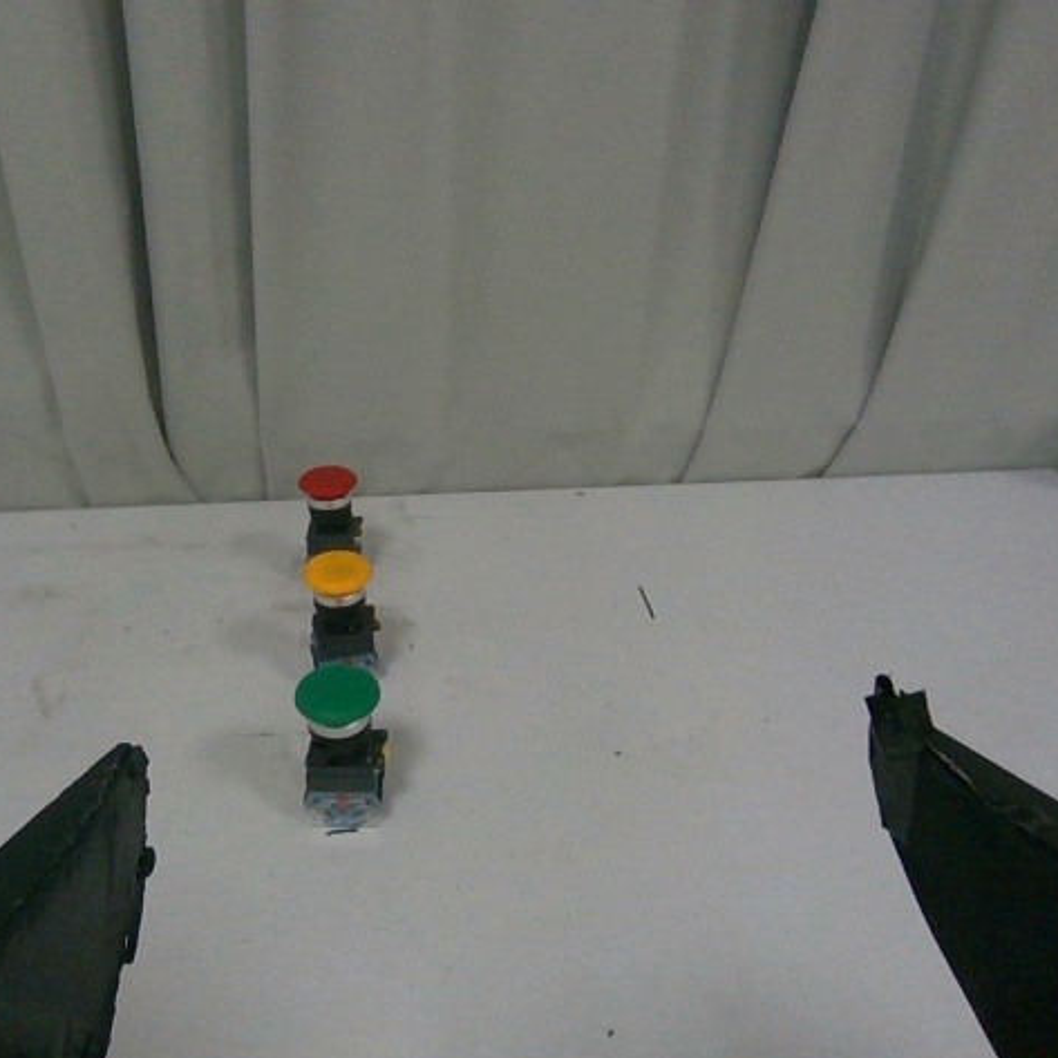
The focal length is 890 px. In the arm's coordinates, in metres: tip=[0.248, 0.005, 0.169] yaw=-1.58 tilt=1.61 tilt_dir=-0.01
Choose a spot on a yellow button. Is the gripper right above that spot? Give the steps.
Yellow button: at (338, 607)
Spot straight below the gripper: below the picture
Offset right in the picture: about -0.049 m
Offset up in the picture: about 0.334 m
Picture right, in the arm's axes = (cos(yaw), sin(yaw)) = (cos(-1.58), sin(-1.58)) = (-0.009, -1.000)
Picture up, in the arm's axes = (-sin(yaw), cos(yaw)) = (1.000, -0.009)
Move = offset right * picture right + offset up * picture up = -0.049 * (-0.009, -1.000) + 0.334 * (1.000, -0.009) = (0.334, 0.046) m
Target = tip + move = (0.248, 0.005) + (0.334, 0.046) = (0.582, 0.051) m
Length of the move = sqrt(0.334^2 + 0.046^2) = 0.337 m
Lined up (within 0.02 m)? 0.337 >= 0.02, so no
